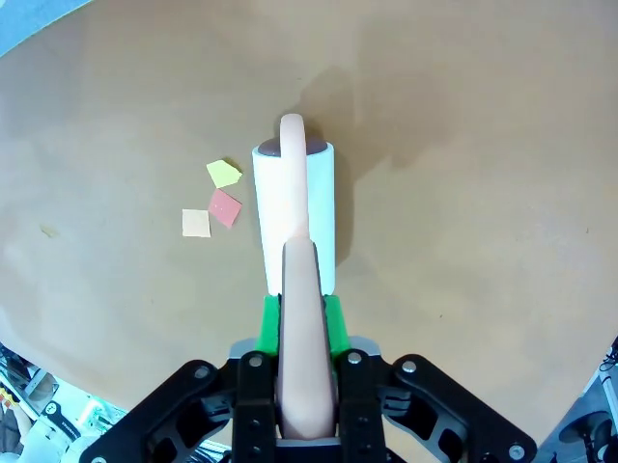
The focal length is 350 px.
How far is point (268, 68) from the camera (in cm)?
21.0
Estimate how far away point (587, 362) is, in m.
0.261
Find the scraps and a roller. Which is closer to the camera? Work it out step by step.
Scraps: at (217, 201), depth: about 26.8 cm
Roller: at (294, 217), depth: about 19.1 cm
Depths: 19.1 < 26.8
Closer to the camera: roller
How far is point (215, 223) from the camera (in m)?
0.278
